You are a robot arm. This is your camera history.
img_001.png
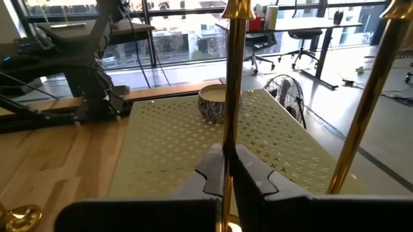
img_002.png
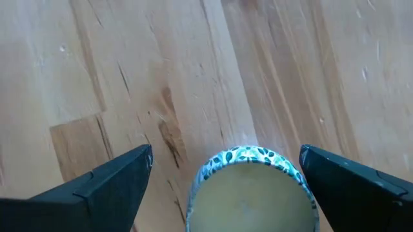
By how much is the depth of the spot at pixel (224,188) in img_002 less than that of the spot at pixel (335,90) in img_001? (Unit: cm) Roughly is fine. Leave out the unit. 266
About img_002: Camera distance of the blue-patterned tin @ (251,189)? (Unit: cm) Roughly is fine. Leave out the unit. 10
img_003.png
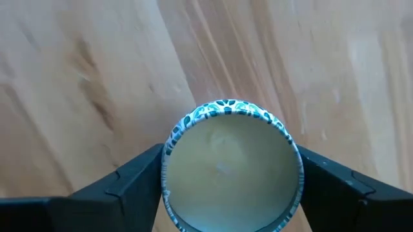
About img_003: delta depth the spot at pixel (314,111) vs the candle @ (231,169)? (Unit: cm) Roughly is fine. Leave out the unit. 3
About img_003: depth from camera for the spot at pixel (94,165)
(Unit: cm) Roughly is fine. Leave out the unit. 13
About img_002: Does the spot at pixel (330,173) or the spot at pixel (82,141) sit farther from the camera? spot at pixel (82,141)
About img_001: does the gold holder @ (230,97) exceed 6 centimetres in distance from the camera Yes.
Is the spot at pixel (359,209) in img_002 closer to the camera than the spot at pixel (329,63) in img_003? Yes.
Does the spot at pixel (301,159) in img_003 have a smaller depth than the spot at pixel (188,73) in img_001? Yes.
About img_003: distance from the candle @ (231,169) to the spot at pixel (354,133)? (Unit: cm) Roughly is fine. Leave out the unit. 8
